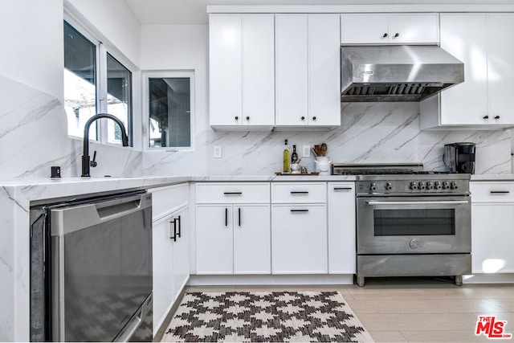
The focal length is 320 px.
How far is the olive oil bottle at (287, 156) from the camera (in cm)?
312.7
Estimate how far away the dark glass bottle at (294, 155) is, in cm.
314.8
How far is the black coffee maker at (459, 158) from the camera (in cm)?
298.8
